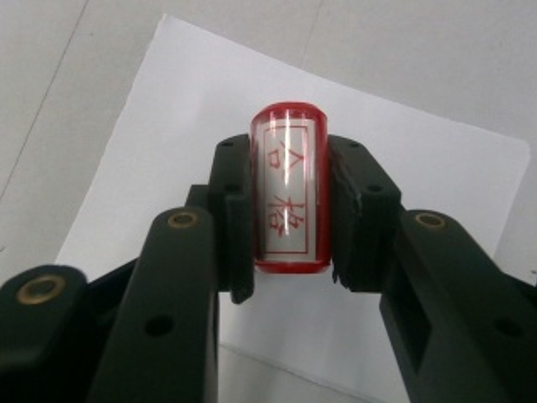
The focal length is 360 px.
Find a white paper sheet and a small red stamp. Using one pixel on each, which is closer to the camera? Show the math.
White paper sheet: pixel (427, 158), depth ≈ 13.7 cm
Small red stamp: pixel (289, 190), depth ≈ 9.9 cm
Depths: 9.9 < 13.7
Answer: small red stamp
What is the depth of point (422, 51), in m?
0.144
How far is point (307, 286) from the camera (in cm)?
13.0
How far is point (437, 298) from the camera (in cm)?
6.2
